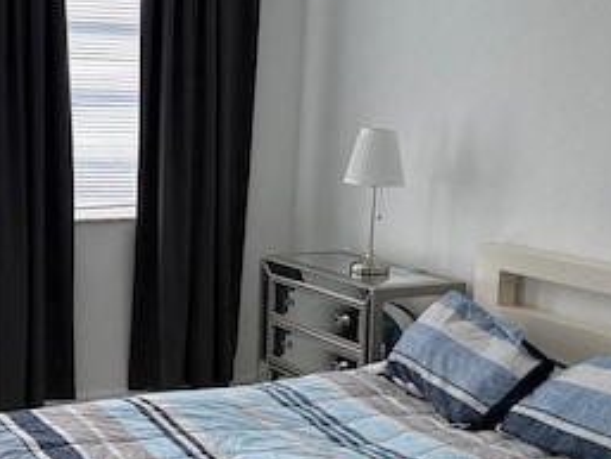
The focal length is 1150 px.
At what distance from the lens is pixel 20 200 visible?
4379mm

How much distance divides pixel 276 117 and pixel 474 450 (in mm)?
2274

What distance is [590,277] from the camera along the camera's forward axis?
366 centimetres

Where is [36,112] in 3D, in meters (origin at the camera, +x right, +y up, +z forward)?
(-1.04, 0.45, 4.37)

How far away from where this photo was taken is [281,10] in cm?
503

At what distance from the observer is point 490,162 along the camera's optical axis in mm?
4127

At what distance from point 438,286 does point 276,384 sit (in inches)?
30.8

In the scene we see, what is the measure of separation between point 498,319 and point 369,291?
559 mm

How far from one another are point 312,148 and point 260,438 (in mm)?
2124

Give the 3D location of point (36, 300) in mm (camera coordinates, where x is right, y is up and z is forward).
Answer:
(-1058, -281, 4449)

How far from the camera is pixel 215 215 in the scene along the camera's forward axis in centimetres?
486

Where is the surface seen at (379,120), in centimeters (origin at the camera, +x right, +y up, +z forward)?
(28, 43, 467)

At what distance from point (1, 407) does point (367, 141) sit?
1.78 meters

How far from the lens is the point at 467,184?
423cm

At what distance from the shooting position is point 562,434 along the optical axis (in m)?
3.14

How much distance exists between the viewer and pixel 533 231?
396 centimetres

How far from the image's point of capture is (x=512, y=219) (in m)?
4.04

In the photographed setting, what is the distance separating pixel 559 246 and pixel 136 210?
5.79 ft
